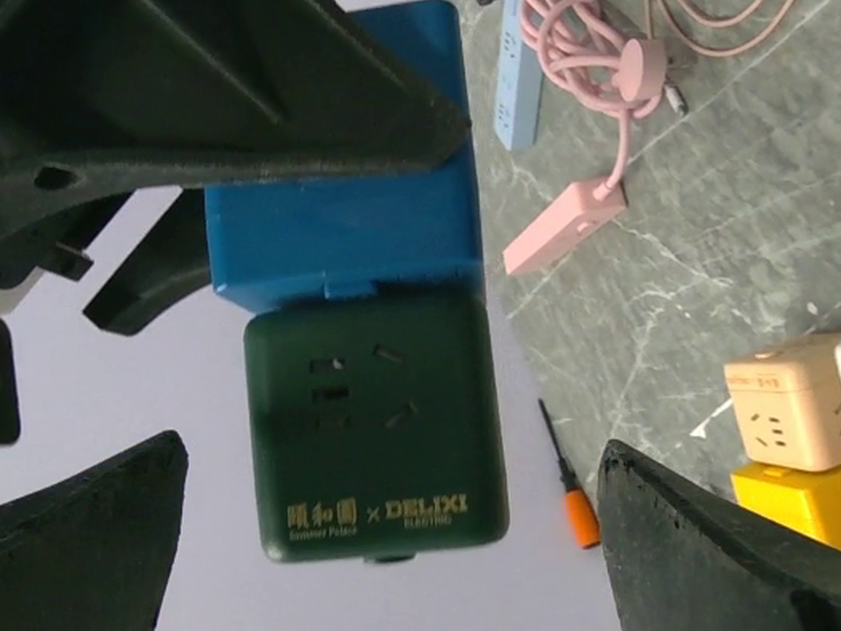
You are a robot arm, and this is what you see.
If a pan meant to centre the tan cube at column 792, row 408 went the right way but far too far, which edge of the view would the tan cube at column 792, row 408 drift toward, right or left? left
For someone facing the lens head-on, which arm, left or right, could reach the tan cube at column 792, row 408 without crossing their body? left
